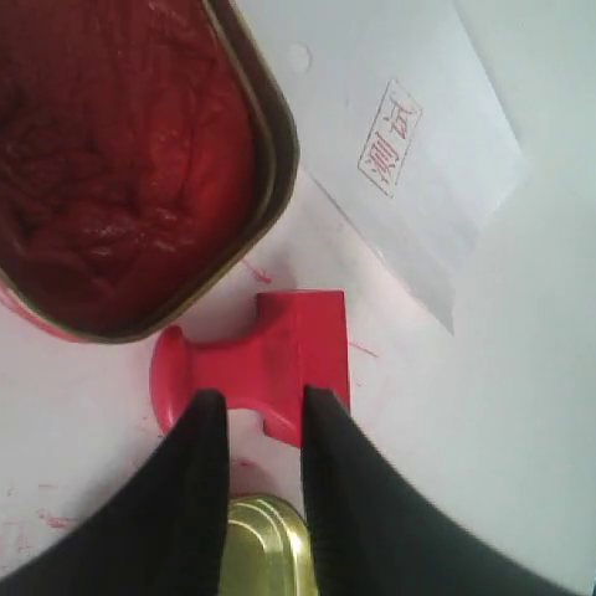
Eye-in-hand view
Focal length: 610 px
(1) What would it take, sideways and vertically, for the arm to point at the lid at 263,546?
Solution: right: 0.00 meters, down: 0.06 meters
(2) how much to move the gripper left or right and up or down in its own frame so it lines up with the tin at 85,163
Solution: left: 0.04 meters, up: 0.05 meters
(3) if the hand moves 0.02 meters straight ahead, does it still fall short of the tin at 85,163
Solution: yes
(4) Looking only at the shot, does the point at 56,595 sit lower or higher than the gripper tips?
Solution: lower
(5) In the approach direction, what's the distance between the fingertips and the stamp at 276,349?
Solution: roughly 0.04 meters
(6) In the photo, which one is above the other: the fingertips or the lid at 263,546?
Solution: the fingertips
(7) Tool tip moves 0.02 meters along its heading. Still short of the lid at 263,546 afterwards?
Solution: yes
